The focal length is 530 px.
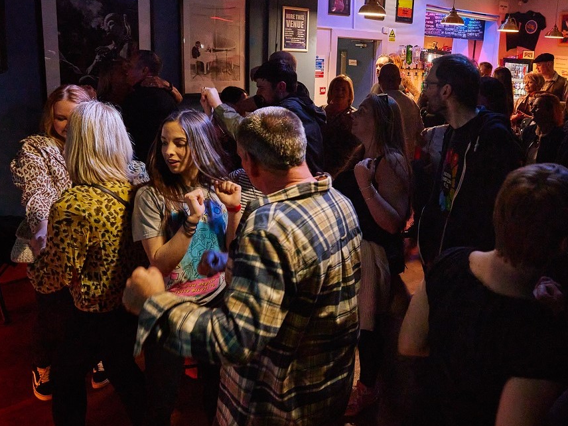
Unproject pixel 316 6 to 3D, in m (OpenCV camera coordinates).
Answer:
(0.41, -2.58, 6.48)

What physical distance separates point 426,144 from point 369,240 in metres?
1.11

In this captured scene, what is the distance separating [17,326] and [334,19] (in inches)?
240

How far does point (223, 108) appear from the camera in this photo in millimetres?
3095

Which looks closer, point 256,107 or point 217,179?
point 217,179

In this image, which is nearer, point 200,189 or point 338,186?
point 200,189

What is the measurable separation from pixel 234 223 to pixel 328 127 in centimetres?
133

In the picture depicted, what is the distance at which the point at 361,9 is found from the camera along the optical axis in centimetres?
657

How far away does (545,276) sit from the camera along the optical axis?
157 centimetres

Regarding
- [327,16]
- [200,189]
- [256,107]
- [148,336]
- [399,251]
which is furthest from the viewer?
[327,16]

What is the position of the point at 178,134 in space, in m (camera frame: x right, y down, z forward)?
(-0.39, -0.31, 2.14)

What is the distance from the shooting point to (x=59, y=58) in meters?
4.88

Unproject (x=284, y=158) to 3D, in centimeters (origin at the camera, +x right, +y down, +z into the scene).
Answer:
(1, -16, 153)

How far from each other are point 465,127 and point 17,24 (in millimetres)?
3903

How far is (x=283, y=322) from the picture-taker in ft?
4.88

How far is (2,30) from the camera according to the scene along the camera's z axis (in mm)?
4067

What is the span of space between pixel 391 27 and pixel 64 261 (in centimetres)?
805

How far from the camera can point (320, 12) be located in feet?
25.5

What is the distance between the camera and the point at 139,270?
1.40 m

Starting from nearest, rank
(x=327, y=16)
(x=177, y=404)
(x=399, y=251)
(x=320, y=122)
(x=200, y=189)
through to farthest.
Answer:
(x=200, y=189)
(x=399, y=251)
(x=177, y=404)
(x=320, y=122)
(x=327, y=16)

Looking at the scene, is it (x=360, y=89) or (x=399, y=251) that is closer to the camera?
(x=399, y=251)

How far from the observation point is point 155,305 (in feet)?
4.39

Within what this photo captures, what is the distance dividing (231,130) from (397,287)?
1226 mm
